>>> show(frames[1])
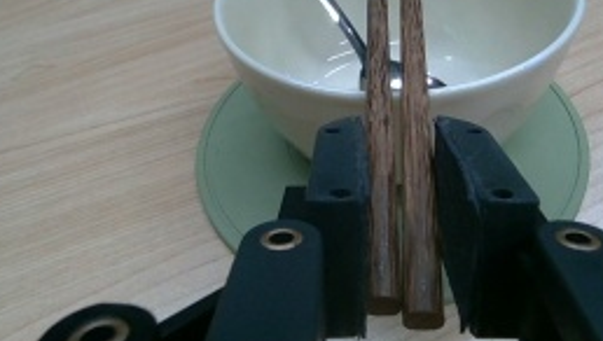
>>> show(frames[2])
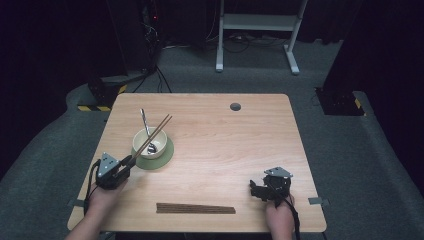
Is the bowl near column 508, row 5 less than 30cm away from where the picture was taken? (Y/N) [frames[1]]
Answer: Y.
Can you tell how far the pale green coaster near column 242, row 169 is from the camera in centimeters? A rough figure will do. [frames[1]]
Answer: Approx. 21cm.
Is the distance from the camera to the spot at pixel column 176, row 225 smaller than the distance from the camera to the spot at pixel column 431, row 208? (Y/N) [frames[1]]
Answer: N.
